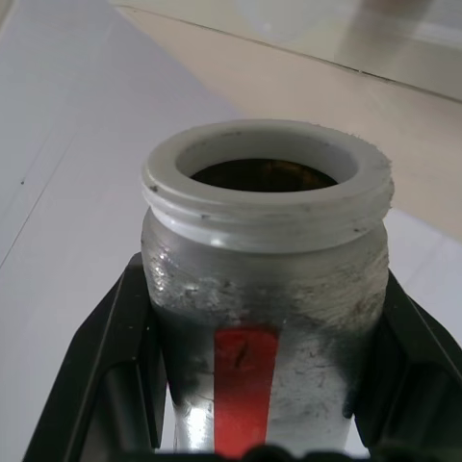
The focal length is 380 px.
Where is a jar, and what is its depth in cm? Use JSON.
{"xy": [265, 250], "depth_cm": 5.5}
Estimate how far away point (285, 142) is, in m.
0.07
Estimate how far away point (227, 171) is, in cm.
7.2
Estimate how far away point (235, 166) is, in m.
0.07
